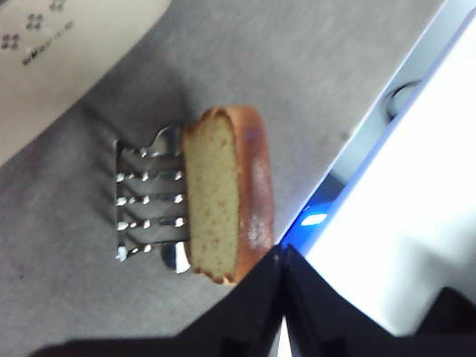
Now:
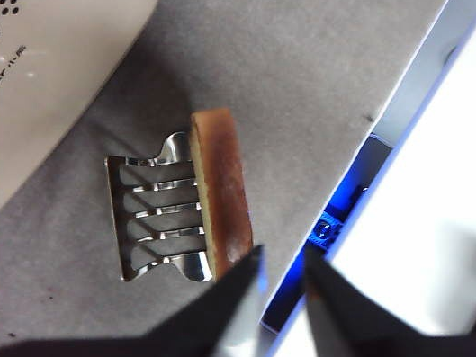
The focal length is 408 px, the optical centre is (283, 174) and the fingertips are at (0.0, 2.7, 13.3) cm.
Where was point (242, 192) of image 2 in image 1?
[269, 179]
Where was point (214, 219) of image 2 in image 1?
[242, 201]
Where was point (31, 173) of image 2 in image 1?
[22, 147]
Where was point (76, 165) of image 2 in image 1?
[65, 146]
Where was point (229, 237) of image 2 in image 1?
[253, 218]
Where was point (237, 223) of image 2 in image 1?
[263, 206]
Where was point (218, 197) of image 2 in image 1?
[248, 180]
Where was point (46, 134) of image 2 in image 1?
[54, 107]
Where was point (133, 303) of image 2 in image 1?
[108, 288]
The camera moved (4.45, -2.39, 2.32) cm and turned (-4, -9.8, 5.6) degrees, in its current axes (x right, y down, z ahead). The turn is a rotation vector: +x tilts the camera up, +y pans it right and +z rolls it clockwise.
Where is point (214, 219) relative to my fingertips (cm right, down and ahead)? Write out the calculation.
Same point in image 1: (242, 201)
Lens distortion: small
Without the rotation = (242, 201) rotated by (4, 9.8, -5.6) degrees = (313, 173)
Parallax in x = 313 - 214 = 99 px
Pixels from centre = 313 - 283 = 30 px
Depth = (focal length * move right - pixels from centre * move ahead) / parallax = (408 * 4.45 - 30 * 2.32) / 99 = (1815.6 - 69.6) / 99 = 1746 / 99 = 17.6 cm
Right of the camera = (x - centre x) * depth / focal length = (214 - 283) * 17.6 / 408 = -3.0 cm
Down from the camera = (y - centre y) * depth / focal length = (219 - 174) * 17.6 / 408 = 1.9 cm
From the fingertips = (right, down, depth) - fingertips = (-3.0, 1.9, 17.6) - (0.0, 2.7, 13.3) = (-3.0, -0.8, 4.3) cm
Between the fingers? no
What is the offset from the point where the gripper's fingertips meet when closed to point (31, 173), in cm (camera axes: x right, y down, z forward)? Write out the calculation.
Same point in image 1: (22, 147)
Lens distortion: small
Without the rotation = (22, 147) rotated by (4, 9.8, -5.6) degrees = (108, 142)
Parallax in x = 108 - 31 = 77 px
Pixels from centre = 108 - 283 = -175 px
Depth = (focal length * move right - pixels from centre * move ahead) / parallax = (408 * 4.45 - (-175) * 2.32) / 77 = (1815.6 - (-406)) / 77 = 2221.6 / 77 = 28.9 cm
Right of the camera ≈ -17.6 cm
Down from the camera ≈ -0.1 cm
From the fingertips = (right, down, depth) - fingertips = (-17.6, -0.1, 28.9) - (0.0, 2.7, 13.3) = (-17.6, -2.8, 15.6) cm
Between the fingers? no
